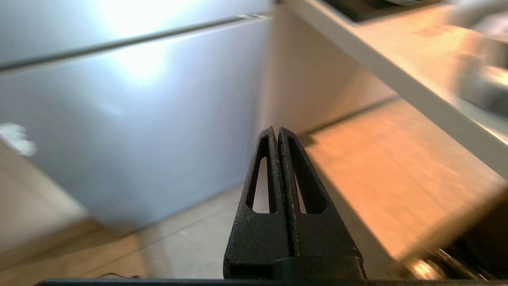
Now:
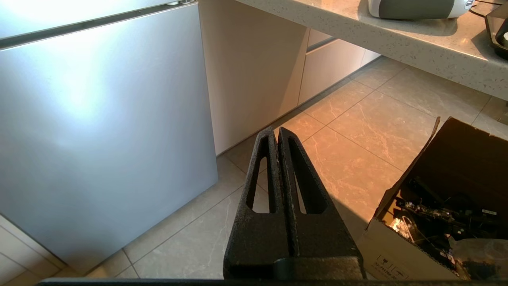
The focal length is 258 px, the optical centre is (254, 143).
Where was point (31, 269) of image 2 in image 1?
[78, 223]
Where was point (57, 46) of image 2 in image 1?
[125, 54]
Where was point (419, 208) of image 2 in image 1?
[454, 261]
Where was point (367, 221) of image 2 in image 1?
[393, 256]
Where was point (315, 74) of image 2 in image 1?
[378, 84]
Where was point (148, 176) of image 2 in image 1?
[188, 168]
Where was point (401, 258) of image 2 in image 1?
out of view
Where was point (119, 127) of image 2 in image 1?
[169, 127]
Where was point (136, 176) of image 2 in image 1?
[176, 168]
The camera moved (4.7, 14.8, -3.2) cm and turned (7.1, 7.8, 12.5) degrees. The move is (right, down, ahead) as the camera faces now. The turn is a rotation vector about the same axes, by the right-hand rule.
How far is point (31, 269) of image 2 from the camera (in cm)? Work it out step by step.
Match in image 1: (78, 223)
Lens distortion: small
With the camera's turn undone = (78, 223) rotated by (-7.1, -7.8, -12.5) degrees = (38, 319)
Disparity in y = 319 - 269 = 50 px
Pixels from centre = 319 - 143 = 176 px
Depth = (focal length × move down - pixels from centre × move ahead) / disparity = (258 × 14.8 - 176 × (-3.2)) / 50 = (3818.4 - (-563.2)) / 50 = 4381.6 / 50 = 87.6 cm
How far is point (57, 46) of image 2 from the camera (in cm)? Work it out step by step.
Match in image 1: (125, 54)
Lens distortion: small
With the camera's turn undone = (125, 54) rotated by (-7.1, -7.8, -12.5) degrees = (68, 117)
Disparity in y = 117 - 46 = 71 px
Pixels from centre = 117 - 143 = -26 px
Depth = (focal length × move down - pixels from centre × move ahead) / disparity = (258 × 14.8 - (-26) × (-3.2)) / 71 = (3818.4 - 83.2) / 71 = 3735.2 / 71 = 52.6 cm
